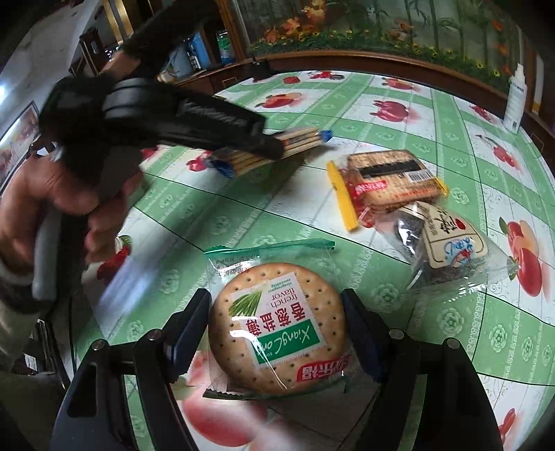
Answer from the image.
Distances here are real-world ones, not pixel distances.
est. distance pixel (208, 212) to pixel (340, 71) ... 50 centimeters
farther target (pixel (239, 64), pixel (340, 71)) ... pixel (239, 64)
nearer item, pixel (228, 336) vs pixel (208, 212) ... pixel (228, 336)
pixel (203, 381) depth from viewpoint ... 11 centimeters
